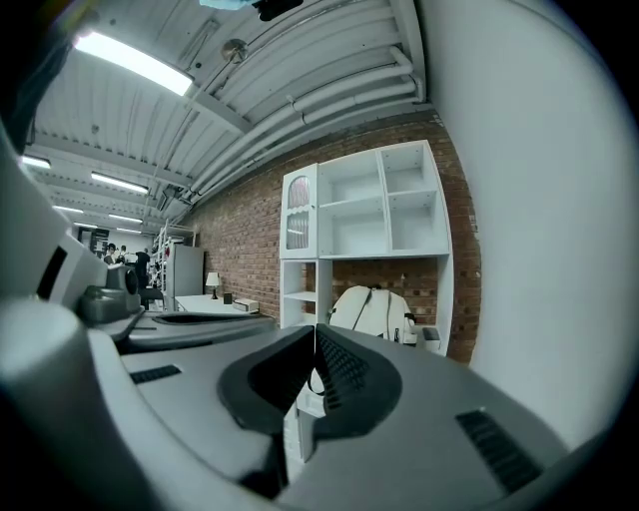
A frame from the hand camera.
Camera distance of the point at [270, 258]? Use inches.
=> 60
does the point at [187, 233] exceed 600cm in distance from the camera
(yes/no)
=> no
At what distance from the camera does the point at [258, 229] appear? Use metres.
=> 1.66
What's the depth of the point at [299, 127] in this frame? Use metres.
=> 1.18
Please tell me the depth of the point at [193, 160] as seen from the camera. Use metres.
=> 1.90
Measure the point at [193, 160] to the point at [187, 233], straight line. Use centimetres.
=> 146
